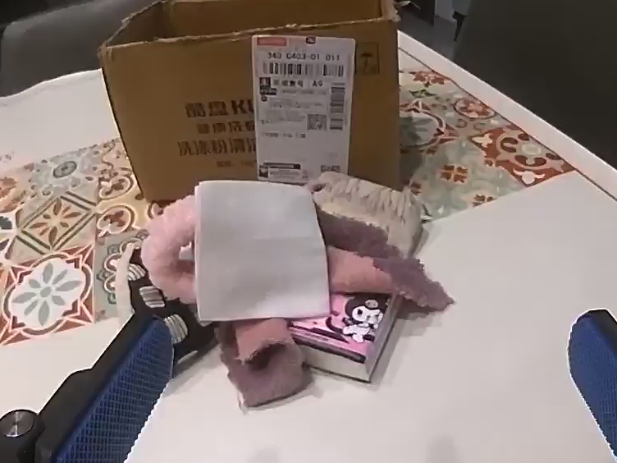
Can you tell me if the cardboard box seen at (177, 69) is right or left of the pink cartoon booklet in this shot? left
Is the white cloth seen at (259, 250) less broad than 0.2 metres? yes
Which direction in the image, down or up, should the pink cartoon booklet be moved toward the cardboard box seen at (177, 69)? up
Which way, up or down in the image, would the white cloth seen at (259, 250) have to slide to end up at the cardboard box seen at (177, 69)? up
